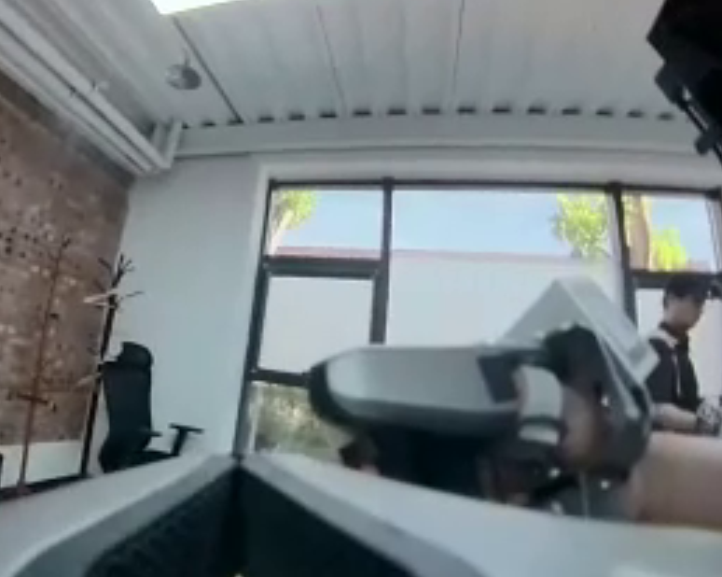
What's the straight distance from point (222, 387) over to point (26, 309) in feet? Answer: 4.6
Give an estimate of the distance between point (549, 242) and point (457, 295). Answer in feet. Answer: 2.5
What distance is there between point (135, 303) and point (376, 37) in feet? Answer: 8.2
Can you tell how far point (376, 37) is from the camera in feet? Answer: 7.1
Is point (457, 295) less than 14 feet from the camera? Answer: yes
